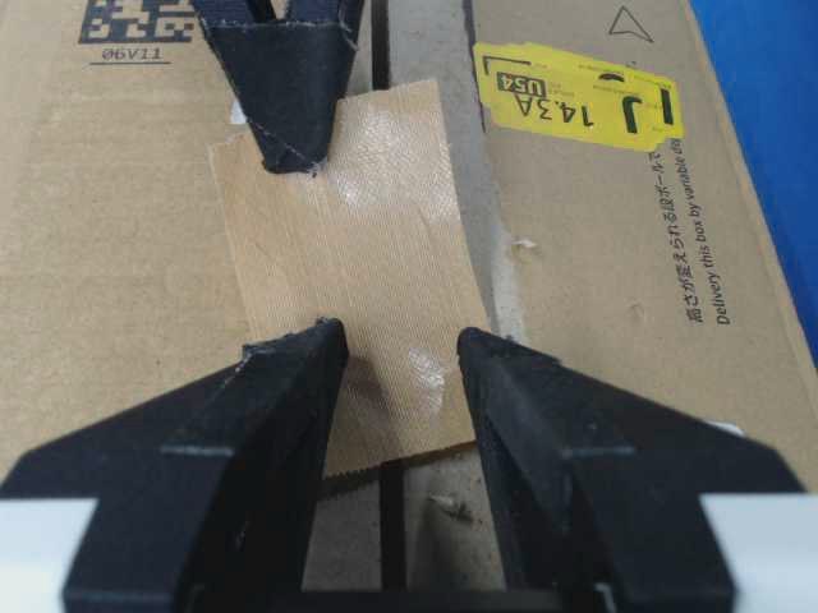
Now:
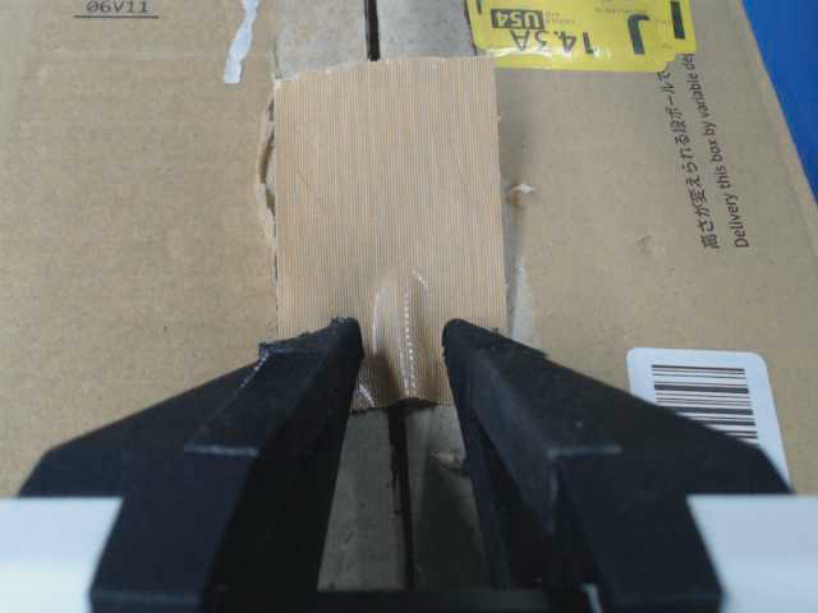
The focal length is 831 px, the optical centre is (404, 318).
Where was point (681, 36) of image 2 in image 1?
[670, 122]
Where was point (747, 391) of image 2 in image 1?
hidden
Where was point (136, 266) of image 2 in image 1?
[135, 304]
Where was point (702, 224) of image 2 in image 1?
[687, 298]
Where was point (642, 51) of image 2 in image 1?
[634, 131]
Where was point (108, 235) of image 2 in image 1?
[109, 273]
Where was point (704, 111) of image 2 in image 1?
[690, 194]
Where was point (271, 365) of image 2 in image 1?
on the gripper
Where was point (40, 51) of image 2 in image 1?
[56, 94]
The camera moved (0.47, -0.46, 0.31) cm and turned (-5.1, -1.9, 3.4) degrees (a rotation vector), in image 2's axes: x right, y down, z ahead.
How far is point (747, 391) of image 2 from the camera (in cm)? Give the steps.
Same point in image 1: hidden, so can't triangulate
Depth ≈ 18.0 cm
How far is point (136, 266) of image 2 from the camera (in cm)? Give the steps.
Same point in image 1: (135, 304)
Lens distortion: small
Without the rotation = (135, 304) rotated by (5.1, 1.9, -3.4) degrees = (161, 245)
Shift in x = 161 − 136 = 25 px
Pixels from centre = 161 − 404 = -243 px
Depth = (focal length × move right − pixels from centre × move ahead) ÷ shift = (831 × 0.47 − (-243) × 0.31) ÷ 25 = (390.57 − (-75.33)) ÷ 25 = 465.9 ÷ 25 = 18.6 cm
